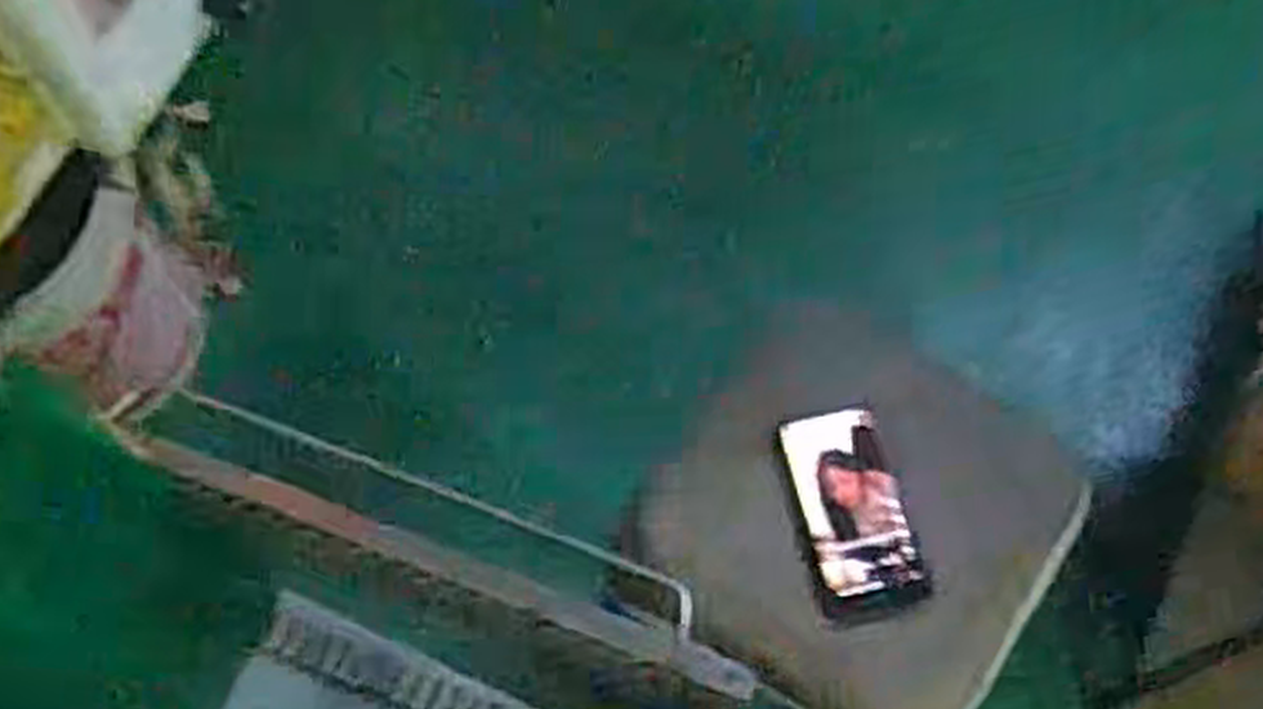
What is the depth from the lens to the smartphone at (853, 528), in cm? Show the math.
Edge pixels: (827, 411), (880, 616)
True size across the view ≈ 15.8 cm
Size in the image = √((880 − 827)² + (616 − 411)²) = 212 px
Focal length ≈ 1260 px
Distance = focal length × true size ÷ size in the image = 1260 × 15.8 ÷ 212 = 93.9 cm
